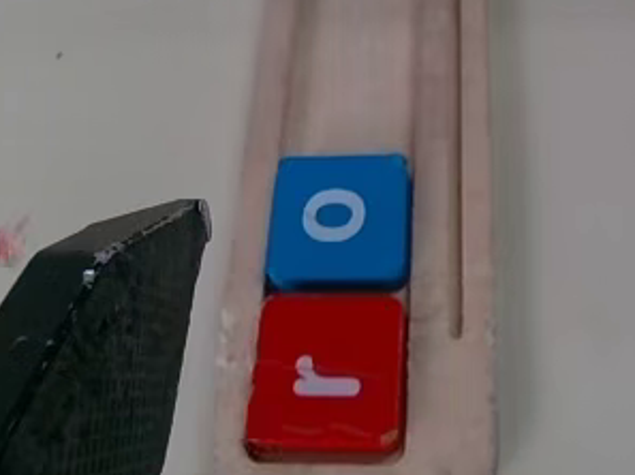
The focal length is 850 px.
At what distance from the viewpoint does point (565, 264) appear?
7.49 inches

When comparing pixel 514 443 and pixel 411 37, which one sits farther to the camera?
pixel 411 37

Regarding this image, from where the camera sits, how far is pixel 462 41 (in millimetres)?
216

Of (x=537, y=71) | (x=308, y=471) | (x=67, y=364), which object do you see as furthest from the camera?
(x=537, y=71)

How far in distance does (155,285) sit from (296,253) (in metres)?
0.102

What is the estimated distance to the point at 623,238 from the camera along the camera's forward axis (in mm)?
190

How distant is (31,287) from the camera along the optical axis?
0.077 m

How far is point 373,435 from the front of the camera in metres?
0.171

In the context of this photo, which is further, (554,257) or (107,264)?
(554,257)

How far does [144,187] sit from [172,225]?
0.414 ft

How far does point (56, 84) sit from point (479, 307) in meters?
0.132

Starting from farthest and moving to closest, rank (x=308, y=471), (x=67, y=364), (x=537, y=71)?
(x=537, y=71) → (x=308, y=471) → (x=67, y=364)

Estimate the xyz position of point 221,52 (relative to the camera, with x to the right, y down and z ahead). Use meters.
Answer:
(-0.026, -0.051, 0.233)

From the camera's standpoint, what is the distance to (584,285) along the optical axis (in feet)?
0.615

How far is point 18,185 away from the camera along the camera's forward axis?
0.225m

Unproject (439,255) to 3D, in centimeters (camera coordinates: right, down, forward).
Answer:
(2.8, 0.4, 19.1)

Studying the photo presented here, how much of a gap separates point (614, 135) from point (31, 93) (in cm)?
15.6

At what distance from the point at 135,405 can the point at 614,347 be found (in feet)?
0.416

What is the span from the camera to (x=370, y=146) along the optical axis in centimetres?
20.8

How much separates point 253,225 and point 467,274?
5.2 centimetres

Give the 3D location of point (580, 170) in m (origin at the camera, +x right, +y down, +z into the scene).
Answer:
(0.064, -0.016, 0.199)

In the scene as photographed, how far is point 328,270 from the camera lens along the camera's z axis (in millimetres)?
188

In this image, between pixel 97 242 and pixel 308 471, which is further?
pixel 308 471
